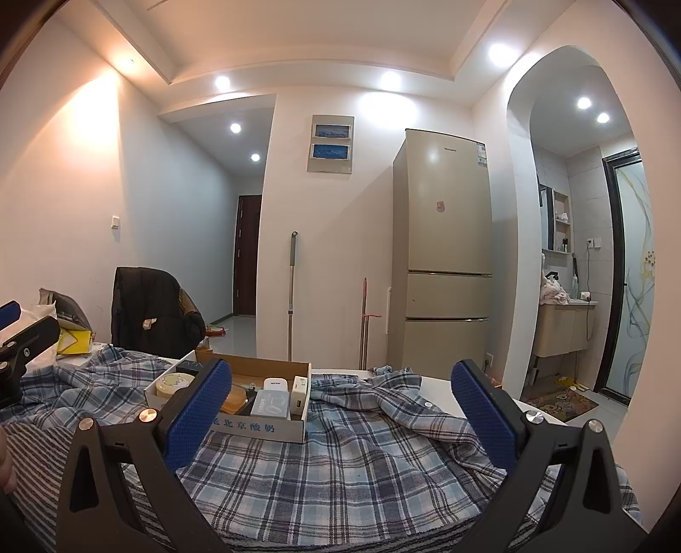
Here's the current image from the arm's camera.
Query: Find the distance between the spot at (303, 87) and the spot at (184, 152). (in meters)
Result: 1.66
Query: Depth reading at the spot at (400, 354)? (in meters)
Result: 1.42
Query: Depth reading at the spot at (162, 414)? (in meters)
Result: 0.06
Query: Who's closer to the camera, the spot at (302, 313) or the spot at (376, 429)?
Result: spot at (376, 429)
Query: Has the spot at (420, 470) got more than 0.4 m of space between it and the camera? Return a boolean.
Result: False
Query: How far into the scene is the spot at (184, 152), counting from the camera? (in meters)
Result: 2.39
